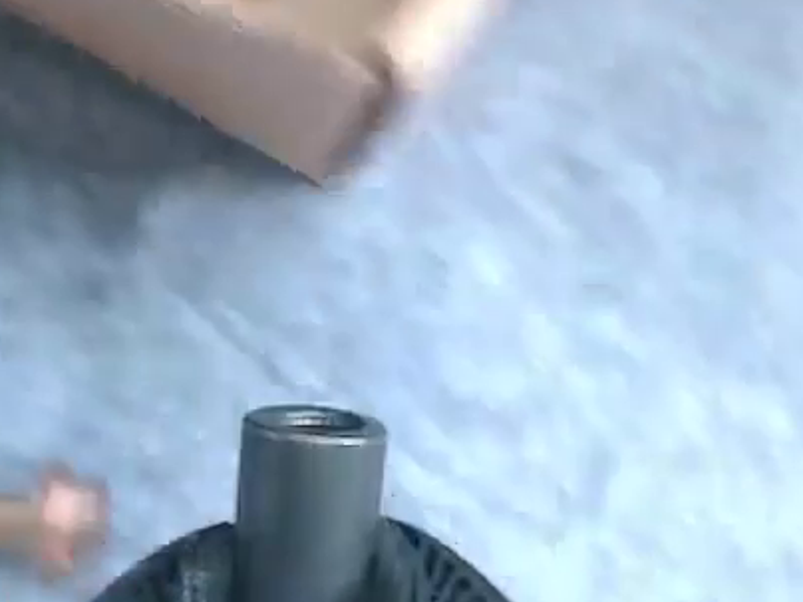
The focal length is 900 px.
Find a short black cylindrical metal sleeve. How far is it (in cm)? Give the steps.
Location: (309, 479)
Edges: (235, 552), (370, 561)
Span in the image = √((370 - 235)² + (561 - 552)²) = 135 px
True span ≈ 1.7 cm
Depth = focal length × true span / span in the image = 900 × 1.7 / 135 = 11.3 cm
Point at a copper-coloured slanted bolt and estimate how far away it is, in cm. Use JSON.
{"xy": [48, 525], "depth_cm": 15.3}
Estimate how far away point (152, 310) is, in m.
0.163
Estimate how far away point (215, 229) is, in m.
0.164
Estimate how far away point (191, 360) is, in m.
0.164
